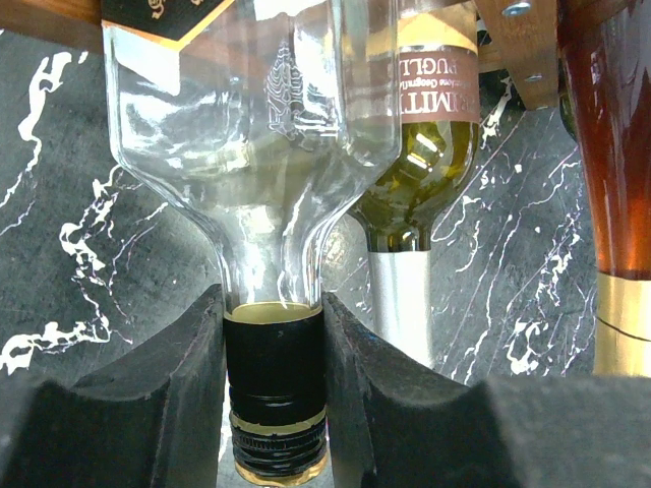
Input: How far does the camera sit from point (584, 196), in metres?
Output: 0.358 metres
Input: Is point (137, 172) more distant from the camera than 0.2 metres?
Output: nope
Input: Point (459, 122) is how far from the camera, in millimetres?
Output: 180 millimetres
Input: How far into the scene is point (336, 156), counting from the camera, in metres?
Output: 0.106 metres
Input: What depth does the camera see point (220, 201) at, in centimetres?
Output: 10.7 centimetres
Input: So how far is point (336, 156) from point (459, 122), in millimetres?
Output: 93 millimetres
